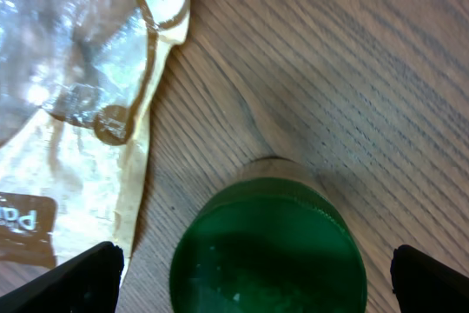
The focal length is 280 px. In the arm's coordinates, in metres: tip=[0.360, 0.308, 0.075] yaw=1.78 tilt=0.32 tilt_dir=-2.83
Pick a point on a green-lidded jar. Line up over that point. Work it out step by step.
Green-lidded jar: at (267, 259)
Where the gripper would land: (261, 258)
Gap right in the picture ≈ 0.003 m
Gap up in the picture ≈ 0.003 m
Picture right, in the arm's axes = (cos(yaw), sin(yaw)) = (cos(1.78), sin(1.78)) = (-0.208, 0.978)
Picture up, in the arm's axes = (-sin(yaw), cos(yaw)) = (-0.978, -0.208)
Move = gap right · picture right + gap up · picture up = 0.003 · (-0.208, 0.978) + 0.003 · (-0.978, -0.208) = (-0.004, 0.002) m
Target = tip + move = (0.360, 0.308) + (-0.004, 0.002) = (0.356, 0.310) m
Length of the move = √((-0.004)² + 0.002²) = 0.004 m
Already lined up (within 0.02 m)? 0.004 < 0.02, so yes
